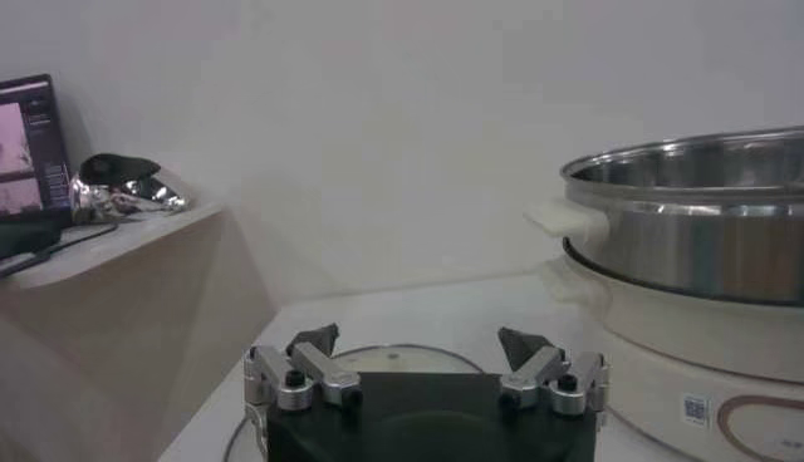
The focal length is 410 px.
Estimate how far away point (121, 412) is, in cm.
89.5
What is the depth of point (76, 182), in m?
0.67
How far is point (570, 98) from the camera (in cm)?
65.4
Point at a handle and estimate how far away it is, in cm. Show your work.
Location: (562, 217)
Edges: (530, 210), (608, 230)
Size in the image = √((608 − 530)² + (230 − 210)²) = 81 px
True size ≈ 7.1 cm
Depth = focal length × true size ÷ size in the image = 410 × 7.1 ÷ 81 = 35.9 cm
